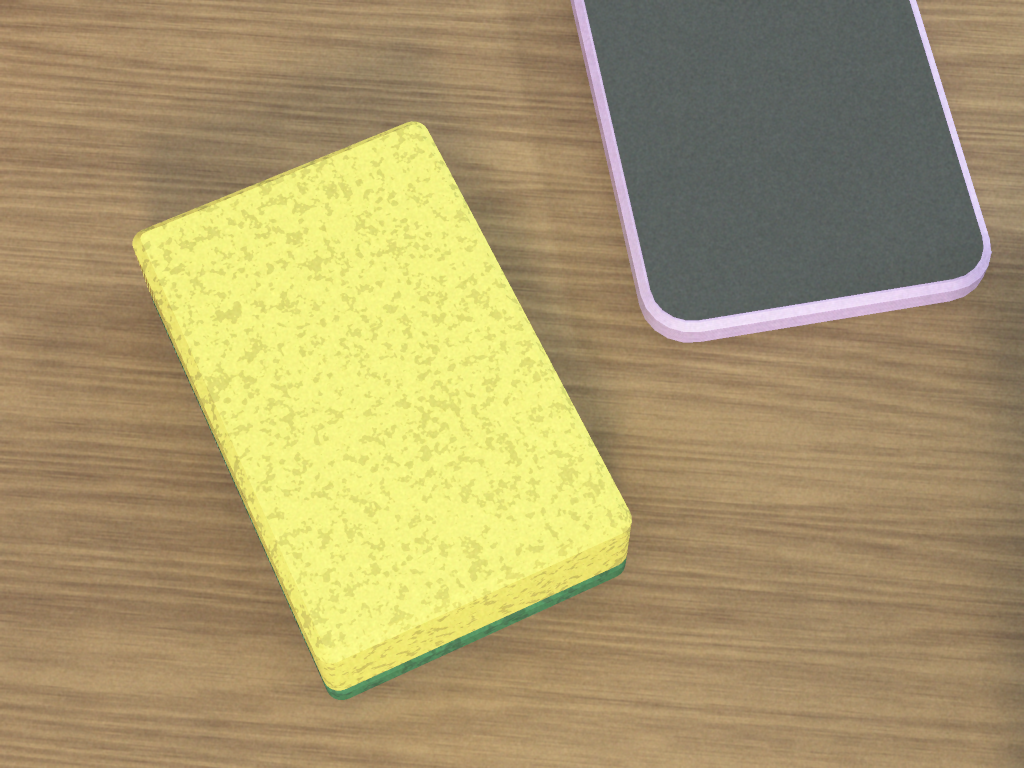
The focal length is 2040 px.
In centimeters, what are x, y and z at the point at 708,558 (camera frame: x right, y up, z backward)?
(4.0, -3.5, -41.3)

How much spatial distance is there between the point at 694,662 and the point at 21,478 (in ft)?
0.469

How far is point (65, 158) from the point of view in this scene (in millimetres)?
452

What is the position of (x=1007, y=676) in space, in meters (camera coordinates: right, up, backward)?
(0.098, -0.058, -0.403)

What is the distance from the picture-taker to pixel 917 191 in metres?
0.438

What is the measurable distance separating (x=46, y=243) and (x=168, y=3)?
0.217ft

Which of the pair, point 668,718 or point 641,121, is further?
point 641,121

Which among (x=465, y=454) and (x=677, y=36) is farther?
(x=677, y=36)

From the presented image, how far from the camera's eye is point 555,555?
384mm

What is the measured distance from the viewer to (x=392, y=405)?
0.396 meters

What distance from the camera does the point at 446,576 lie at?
38.2cm

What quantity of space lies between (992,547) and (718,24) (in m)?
0.132

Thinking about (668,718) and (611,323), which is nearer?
(668,718)

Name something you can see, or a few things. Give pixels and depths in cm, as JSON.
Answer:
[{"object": "sponge", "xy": [383, 408], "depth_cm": 39.6}]

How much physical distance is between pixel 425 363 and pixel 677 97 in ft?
0.305

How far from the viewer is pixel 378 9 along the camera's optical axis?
46.8cm

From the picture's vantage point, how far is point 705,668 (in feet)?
1.325

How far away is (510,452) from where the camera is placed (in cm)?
39.2
